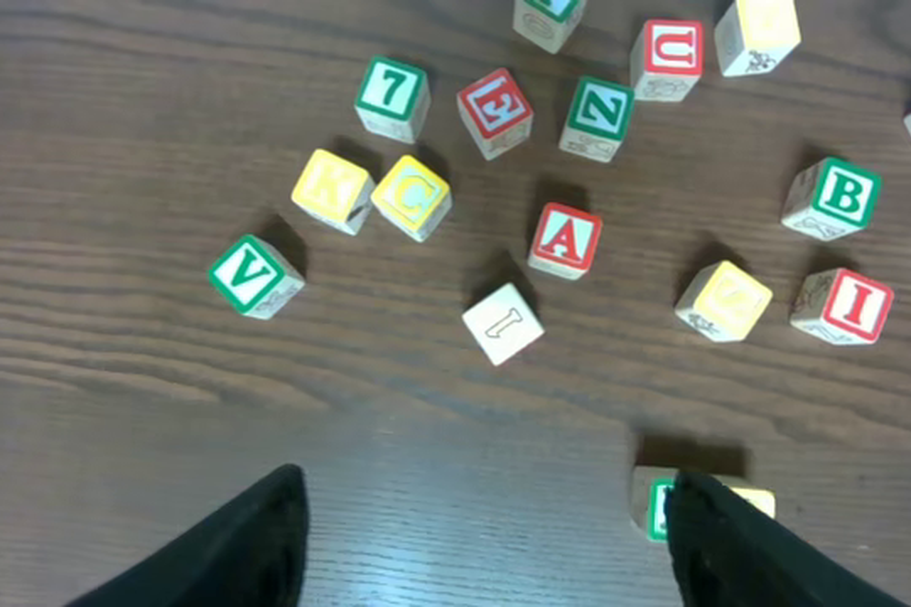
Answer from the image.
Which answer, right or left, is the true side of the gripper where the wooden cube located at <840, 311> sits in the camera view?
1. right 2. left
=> 1
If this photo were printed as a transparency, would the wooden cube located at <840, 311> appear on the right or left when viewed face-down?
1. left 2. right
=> 1
